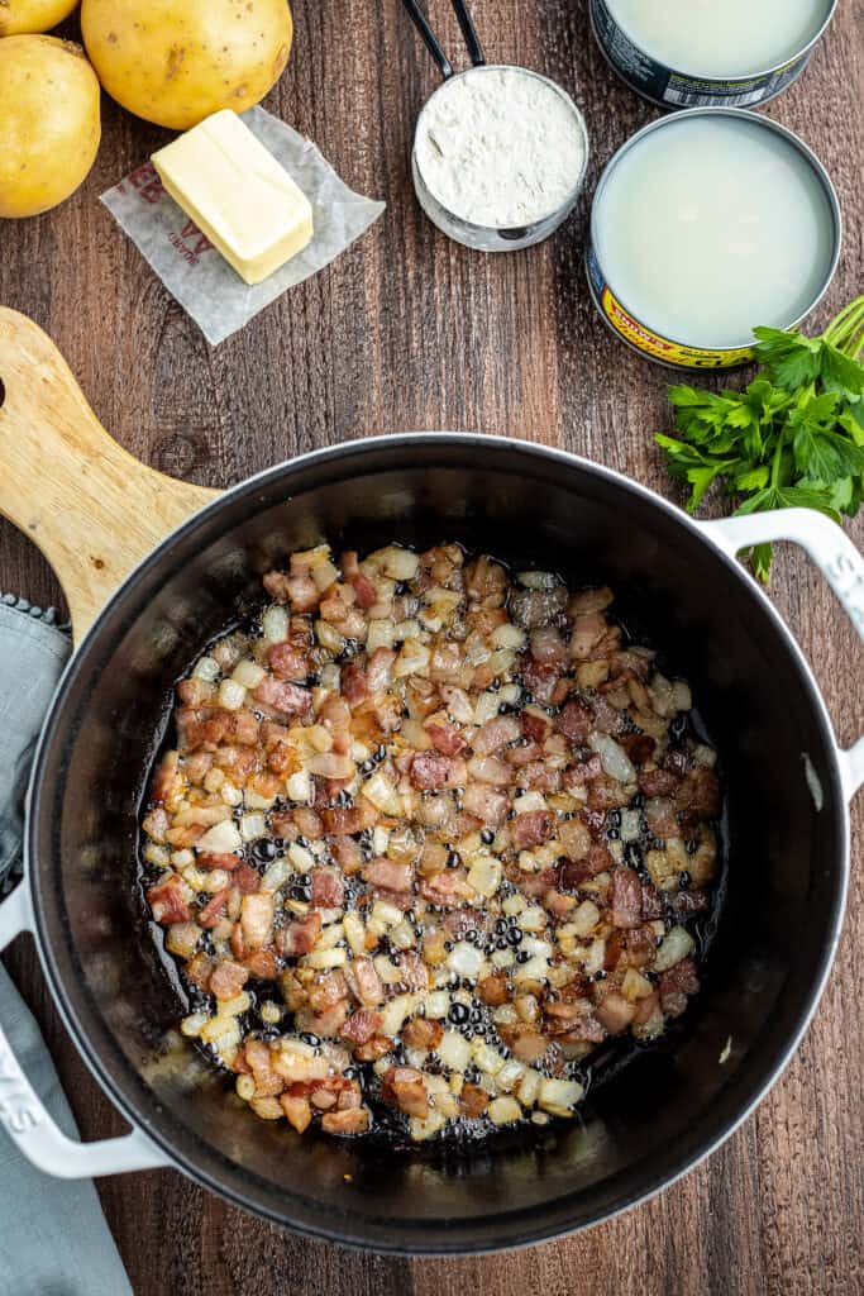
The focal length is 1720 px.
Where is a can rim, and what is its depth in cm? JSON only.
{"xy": [768, 127], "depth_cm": 59.4}
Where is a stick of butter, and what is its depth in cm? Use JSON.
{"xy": [237, 195], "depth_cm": 58.7}
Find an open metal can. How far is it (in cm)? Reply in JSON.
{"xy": [643, 320], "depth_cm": 58.2}
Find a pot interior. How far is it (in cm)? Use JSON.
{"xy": [749, 916], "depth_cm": 59.3}
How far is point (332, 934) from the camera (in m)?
0.60
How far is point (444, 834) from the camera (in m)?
0.60
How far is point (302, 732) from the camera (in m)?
0.60
